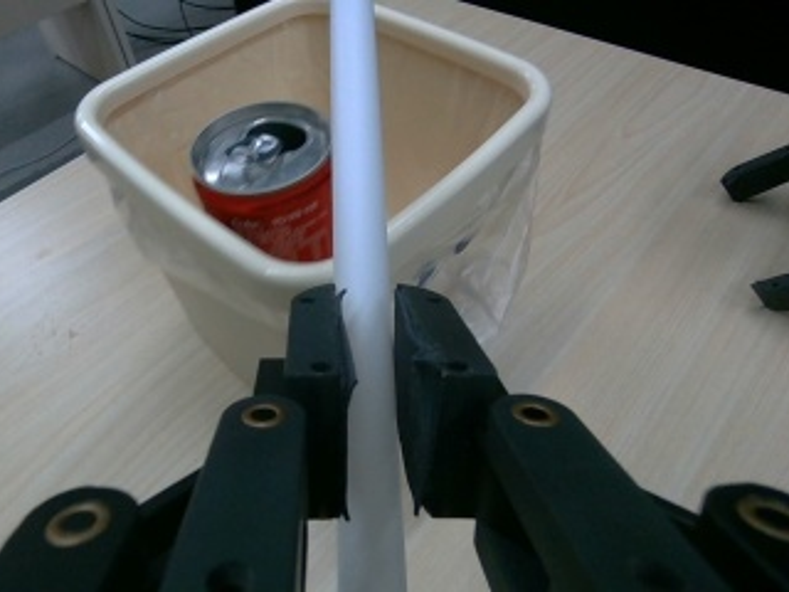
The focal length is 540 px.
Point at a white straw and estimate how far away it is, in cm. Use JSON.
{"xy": [353, 186], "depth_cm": 11.7}
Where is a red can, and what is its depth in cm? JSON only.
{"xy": [265, 173], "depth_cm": 19.0}
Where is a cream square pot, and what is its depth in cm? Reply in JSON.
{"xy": [240, 292], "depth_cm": 18.8}
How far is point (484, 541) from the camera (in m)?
0.074
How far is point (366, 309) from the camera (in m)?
0.102
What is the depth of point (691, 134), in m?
0.418
